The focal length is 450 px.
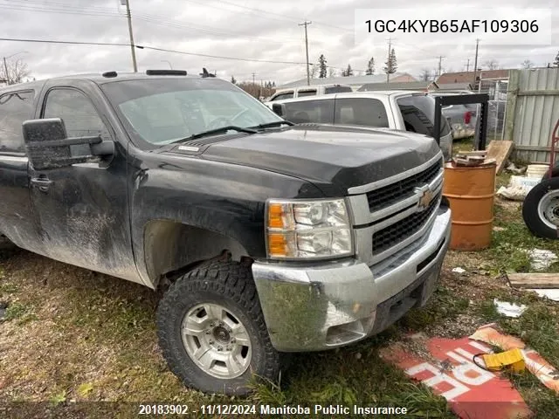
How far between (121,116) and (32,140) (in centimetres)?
56

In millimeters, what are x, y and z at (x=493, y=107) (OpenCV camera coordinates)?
(5945, -2821, 12430)

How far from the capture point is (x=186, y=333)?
271 centimetres

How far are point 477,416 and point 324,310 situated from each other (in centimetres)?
111

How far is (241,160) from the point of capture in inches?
95.7

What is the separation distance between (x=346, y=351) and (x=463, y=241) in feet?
8.17

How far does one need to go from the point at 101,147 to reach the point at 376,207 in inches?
68.8

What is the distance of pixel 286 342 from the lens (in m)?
2.30

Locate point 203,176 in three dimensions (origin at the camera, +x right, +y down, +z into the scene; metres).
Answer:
(-0.41, -0.18, 2.43)

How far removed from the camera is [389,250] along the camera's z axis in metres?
2.48

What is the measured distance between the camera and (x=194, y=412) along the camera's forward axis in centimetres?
261

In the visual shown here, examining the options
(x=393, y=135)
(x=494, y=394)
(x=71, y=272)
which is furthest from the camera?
(x=71, y=272)

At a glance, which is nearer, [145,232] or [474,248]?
[145,232]

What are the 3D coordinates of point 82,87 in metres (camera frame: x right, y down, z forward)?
(-1.41, -0.87, 3.20)

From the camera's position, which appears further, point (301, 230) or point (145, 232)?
point (145, 232)

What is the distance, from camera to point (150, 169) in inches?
104

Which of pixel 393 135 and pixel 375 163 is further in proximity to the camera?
pixel 393 135

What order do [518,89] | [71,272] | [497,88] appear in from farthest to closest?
1. [497,88]
2. [518,89]
3. [71,272]

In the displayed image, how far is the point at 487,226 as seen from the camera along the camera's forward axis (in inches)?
191

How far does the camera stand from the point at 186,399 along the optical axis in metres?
2.71

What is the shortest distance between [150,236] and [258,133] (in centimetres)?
103

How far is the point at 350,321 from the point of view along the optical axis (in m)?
2.23

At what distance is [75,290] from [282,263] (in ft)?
9.17
